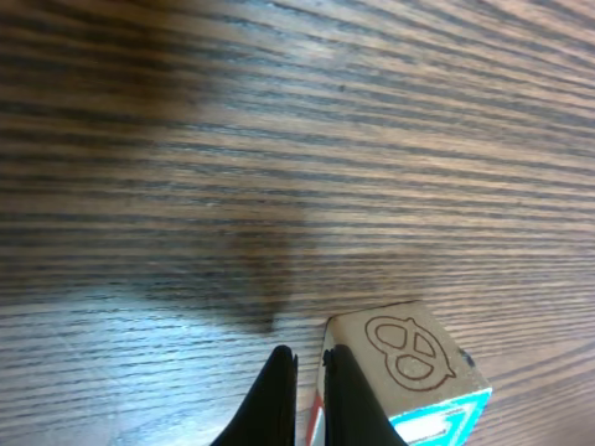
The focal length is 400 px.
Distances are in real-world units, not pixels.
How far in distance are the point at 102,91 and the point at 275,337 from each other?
2.73 inches

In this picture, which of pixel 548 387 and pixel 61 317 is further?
pixel 548 387

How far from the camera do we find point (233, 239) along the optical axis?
8.3 centimetres

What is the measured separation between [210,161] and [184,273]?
0.025 m

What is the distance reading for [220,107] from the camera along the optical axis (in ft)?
0.224

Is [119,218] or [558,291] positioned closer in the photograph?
[119,218]

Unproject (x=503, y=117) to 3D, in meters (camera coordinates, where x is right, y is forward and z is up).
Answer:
(0.046, 0.089, 0.024)

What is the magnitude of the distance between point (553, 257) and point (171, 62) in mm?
124

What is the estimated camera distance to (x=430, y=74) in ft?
0.255

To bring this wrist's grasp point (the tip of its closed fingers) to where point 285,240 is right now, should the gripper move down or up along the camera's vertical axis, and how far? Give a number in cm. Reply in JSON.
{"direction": "up", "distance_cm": 3.0}

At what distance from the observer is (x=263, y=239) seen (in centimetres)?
8.6

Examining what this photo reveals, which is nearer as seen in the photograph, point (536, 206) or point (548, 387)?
point (536, 206)

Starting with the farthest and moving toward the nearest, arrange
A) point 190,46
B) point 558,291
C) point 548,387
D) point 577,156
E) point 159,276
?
point 548,387 → point 558,291 → point 577,156 → point 159,276 → point 190,46

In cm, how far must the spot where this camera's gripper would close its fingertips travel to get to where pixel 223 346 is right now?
2.0

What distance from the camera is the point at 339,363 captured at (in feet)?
0.270

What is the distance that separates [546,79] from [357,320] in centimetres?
7.2

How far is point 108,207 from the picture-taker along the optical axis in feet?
0.234

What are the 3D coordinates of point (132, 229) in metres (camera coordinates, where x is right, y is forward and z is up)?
(-0.031, 0.075, -0.001)

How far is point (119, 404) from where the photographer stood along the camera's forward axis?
99 millimetres

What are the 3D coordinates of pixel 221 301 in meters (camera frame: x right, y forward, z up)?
(-0.017, 0.091, -0.018)

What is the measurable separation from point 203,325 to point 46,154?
0.161 ft

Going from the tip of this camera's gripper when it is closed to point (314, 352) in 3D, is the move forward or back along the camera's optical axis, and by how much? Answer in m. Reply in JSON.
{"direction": "forward", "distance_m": 0.017}

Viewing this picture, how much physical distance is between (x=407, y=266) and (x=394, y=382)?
2.9 centimetres

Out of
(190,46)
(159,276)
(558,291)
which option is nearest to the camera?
(190,46)

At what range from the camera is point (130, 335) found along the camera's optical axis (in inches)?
3.47

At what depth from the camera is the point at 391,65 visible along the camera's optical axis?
74 millimetres

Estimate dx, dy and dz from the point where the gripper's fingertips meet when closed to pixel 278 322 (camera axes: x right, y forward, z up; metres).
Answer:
(-0.006, 0.006, 0.009)
